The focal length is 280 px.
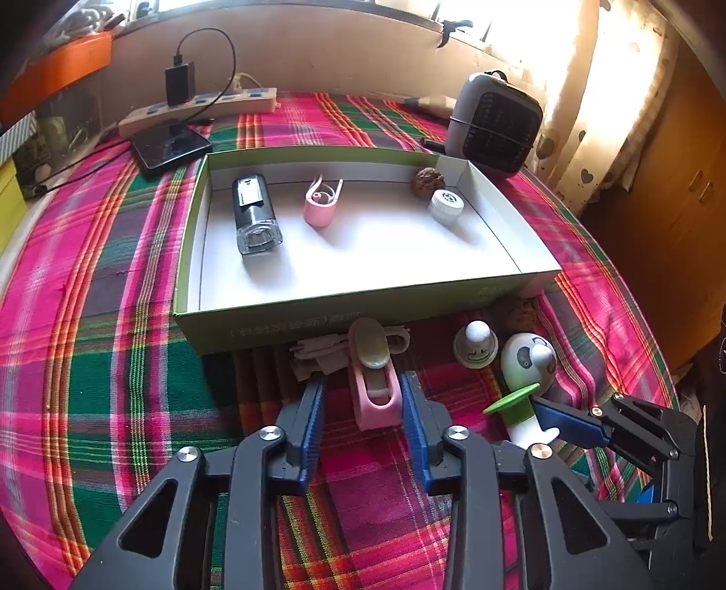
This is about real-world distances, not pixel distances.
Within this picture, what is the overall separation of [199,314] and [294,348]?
4.6cm

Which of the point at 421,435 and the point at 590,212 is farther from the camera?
the point at 590,212

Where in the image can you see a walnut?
(428,181)

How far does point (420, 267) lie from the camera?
0.601ft

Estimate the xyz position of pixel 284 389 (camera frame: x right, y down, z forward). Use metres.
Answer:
(-0.036, 0.037, 0.122)

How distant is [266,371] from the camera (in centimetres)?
12.5

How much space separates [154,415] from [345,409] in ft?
0.307

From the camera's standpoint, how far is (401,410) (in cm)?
11.2

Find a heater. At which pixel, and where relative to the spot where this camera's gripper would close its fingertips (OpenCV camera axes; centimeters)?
[494, 122], offset (15.5, -25.3, 11.8)

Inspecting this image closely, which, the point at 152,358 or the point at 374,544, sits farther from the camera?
the point at 152,358

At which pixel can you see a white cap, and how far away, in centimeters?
(447,206), 20.6 centimeters

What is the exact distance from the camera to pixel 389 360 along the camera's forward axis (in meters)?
0.122

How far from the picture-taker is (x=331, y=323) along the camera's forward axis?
129mm

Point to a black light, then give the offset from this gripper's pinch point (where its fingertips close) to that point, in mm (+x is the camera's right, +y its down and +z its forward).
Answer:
(254, 213), offset (-64, -92, 20)

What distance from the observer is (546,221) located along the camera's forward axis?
11.49 inches

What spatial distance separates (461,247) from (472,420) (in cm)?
13.1

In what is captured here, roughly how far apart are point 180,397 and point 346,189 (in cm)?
19.3

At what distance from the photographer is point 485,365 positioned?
140mm

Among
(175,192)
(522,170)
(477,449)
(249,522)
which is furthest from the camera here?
(522,170)

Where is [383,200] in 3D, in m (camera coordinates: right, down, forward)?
(0.017, -0.088, 0.217)

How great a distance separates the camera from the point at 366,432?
11.9 cm

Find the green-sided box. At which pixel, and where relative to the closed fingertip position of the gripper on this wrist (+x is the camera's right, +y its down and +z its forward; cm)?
[318,317], offset (-1.9, -3.1, -0.9)

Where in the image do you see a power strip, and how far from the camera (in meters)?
(196, 105), 0.259 meters
